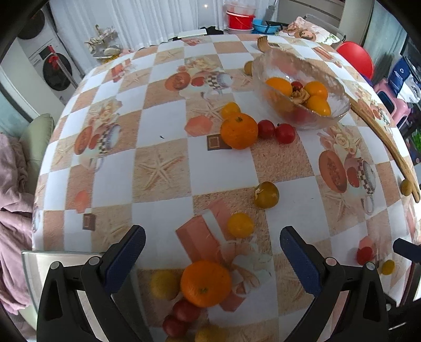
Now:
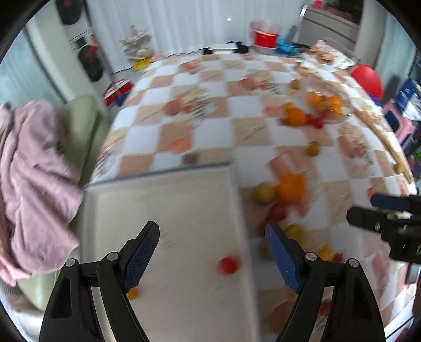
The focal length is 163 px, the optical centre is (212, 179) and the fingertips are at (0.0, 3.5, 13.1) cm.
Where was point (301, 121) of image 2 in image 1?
[248, 138]
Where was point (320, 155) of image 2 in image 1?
[280, 202]
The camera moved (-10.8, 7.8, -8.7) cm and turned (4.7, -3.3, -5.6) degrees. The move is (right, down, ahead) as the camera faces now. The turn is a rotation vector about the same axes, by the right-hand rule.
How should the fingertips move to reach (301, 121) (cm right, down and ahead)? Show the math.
Match in image 1: (248, 138)
Lens distortion: too large to triangulate
Depth ≈ 23.4 cm
Right of the camera ≈ 15.1 cm
Down from the camera ≈ -9.8 cm
Offset = (right, down, depth) − fingertips = (15.1, -9.8, 23.4) − (0.0, 3.5, 13.1) = (15.1, -13.3, 10.3) cm
Between the fingers? no
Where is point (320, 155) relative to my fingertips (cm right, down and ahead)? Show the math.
Match in image 1: (280, 202)
Lens distortion: too large to triangulate
Depth ≈ 22.2 cm
Right of the camera ≈ 17.8 cm
Down from the camera ≈ -4.1 cm
Offset = (right, down, depth) − fingertips = (17.8, -4.1, 22.2) − (0.0, 3.5, 13.1) = (17.8, -7.6, 9.1) cm
Between the fingers? no
